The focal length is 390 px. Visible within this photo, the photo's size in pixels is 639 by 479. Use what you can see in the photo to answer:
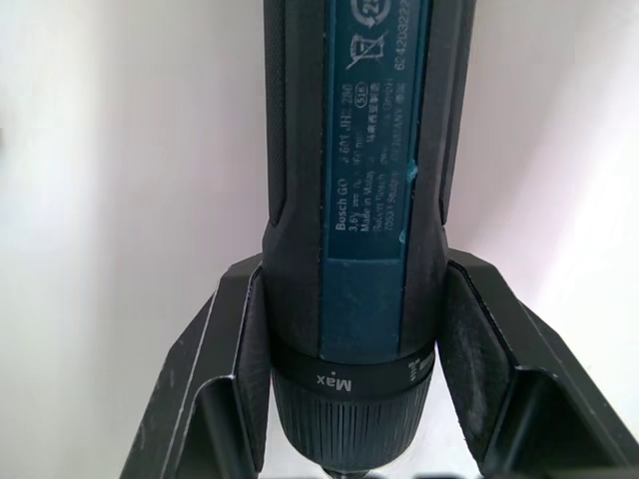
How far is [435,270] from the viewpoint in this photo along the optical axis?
0.239 feet

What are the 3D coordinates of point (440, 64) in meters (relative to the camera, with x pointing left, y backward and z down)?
(-0.019, -0.060, -0.027)

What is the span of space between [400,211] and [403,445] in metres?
0.058

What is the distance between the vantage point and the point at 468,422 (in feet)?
0.243

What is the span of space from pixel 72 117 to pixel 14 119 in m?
0.022

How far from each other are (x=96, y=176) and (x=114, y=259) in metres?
0.028

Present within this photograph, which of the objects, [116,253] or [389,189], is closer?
[389,189]

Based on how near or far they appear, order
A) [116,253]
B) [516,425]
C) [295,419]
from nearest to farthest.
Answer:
[516,425]
[295,419]
[116,253]

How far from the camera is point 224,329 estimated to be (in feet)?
0.213

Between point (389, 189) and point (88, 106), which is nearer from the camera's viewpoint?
point (389, 189)

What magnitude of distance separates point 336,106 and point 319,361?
47mm

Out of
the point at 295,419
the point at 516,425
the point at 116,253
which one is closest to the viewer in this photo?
the point at 516,425

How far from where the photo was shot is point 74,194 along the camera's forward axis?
0.127 meters

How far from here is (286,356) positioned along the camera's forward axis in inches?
3.14

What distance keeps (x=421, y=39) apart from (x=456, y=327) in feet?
0.171

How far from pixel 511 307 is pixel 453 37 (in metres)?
0.045

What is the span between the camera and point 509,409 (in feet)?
0.200

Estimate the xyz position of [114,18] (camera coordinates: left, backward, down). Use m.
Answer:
(0.057, -0.106, -0.060)

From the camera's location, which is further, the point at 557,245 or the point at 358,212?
the point at 557,245

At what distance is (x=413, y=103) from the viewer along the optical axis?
60mm

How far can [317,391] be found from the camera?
0.079 meters

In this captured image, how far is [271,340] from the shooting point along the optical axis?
0.268 ft

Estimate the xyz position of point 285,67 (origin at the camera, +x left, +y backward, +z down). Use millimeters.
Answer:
(6, -62, -27)
